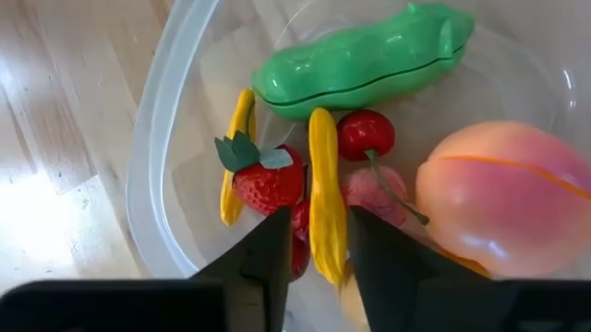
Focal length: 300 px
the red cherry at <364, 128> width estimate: 2.2 centimetres
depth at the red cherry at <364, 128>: 11.3 centimetres
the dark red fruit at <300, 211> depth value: 11.9 centimetres
